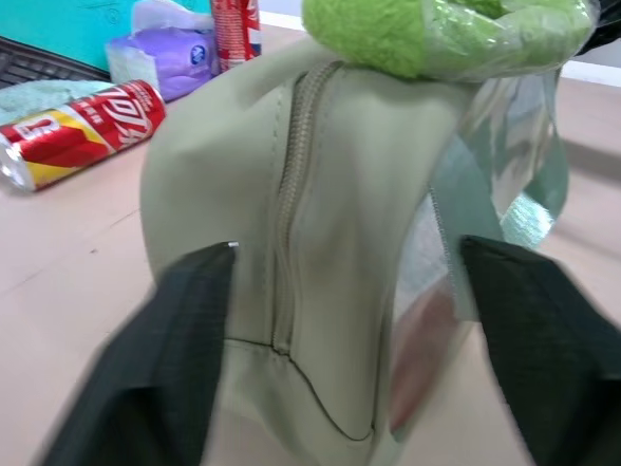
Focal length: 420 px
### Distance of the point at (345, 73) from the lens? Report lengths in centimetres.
10.6 centimeters

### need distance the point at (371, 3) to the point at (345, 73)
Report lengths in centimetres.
1.8 centimeters

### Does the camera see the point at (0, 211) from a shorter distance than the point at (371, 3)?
no

